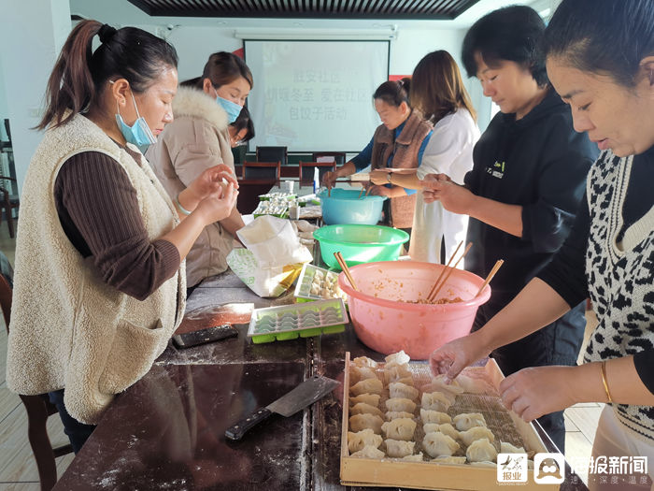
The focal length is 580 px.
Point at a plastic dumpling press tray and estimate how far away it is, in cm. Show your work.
Location: (297, 321)
Endpoints: (248, 329), (346, 313)
Span in pixels = sqrt((346 - 248)^2 + (329 - 313)^2) = 99 px
Real span: about 25.9 cm
Distance = focal length * real span / span in pixels = 580 * 25.9 / 99 = 151.7 cm
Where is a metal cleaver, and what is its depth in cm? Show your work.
Location: (286, 404)
Endpoints: (225, 435), (334, 380)
Span in pixels = sqrt((334 - 225)^2 + (435 - 380)^2) = 122 px
Real span: about 25.1 cm
Distance = focal length * real span / span in pixels = 580 * 25.1 / 122 = 119.3 cm
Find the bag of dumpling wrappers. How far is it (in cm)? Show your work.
Location: (268, 255)
Endpoints: (263, 296), (275, 217)
Span in pixels = sqrt((275 - 263)^2 + (296 - 217)^2) = 80 px
Real span: about 24.8 cm
Distance = focal length * real span / span in pixels = 580 * 24.8 / 80 = 179.8 cm
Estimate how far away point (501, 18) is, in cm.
156.7
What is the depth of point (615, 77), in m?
0.974
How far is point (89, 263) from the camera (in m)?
1.234
